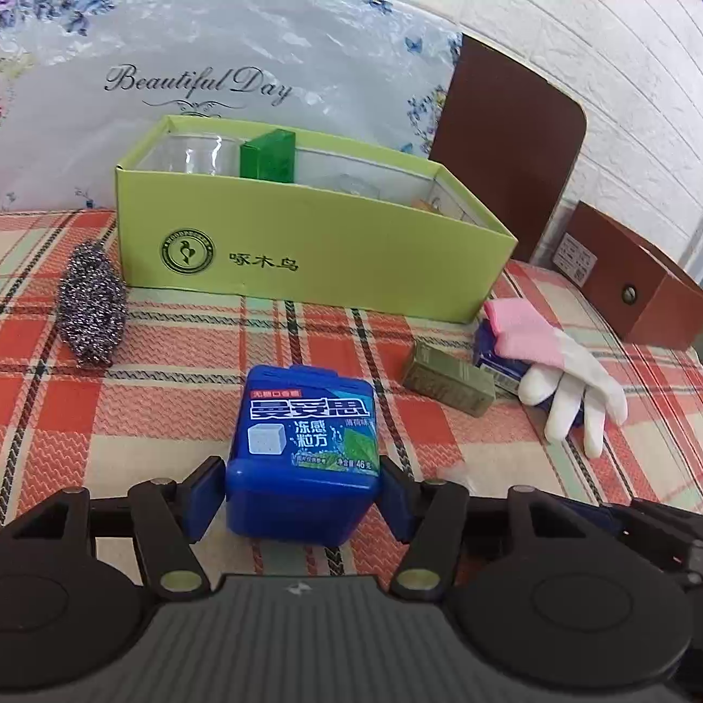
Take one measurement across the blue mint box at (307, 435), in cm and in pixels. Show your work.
Real size ≈ 6.8 cm
Edge pixels: (294, 542), (316, 368)
Size in the image = √((316 - 294)² + (542 - 368)²) = 175 px
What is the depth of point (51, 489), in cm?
15.6
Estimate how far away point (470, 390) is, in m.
0.24
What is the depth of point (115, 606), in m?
0.05
